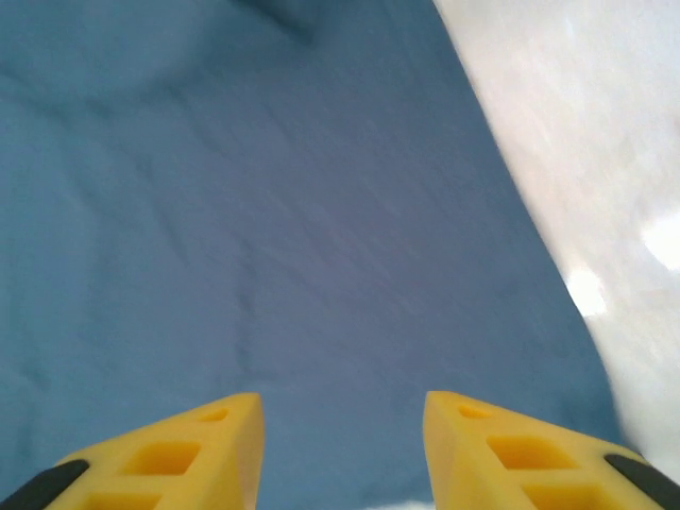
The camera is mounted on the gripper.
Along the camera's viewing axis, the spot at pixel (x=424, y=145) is 0.190 m out.
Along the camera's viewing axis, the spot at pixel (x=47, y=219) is 0.282 m out.
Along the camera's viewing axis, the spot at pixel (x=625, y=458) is 0.062 m out.
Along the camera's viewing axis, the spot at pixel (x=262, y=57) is 0.200 m out.
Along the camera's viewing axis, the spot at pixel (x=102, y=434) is 0.339 m out.
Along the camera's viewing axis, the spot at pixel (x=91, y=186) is 0.260 m out.
